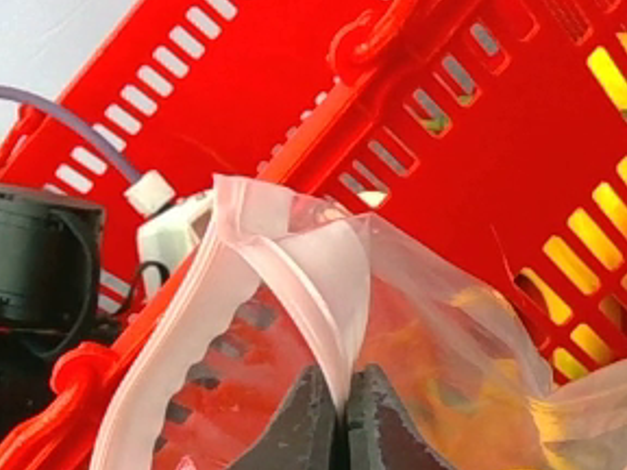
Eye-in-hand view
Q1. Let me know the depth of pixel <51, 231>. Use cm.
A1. 40.3 cm

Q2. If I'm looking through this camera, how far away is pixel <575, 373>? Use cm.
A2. 42.5 cm

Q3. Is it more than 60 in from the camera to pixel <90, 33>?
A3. no

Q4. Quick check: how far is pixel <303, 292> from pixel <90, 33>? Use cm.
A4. 82.4 cm

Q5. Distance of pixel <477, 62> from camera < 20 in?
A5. yes

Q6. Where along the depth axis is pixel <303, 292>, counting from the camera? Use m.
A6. 0.137 m

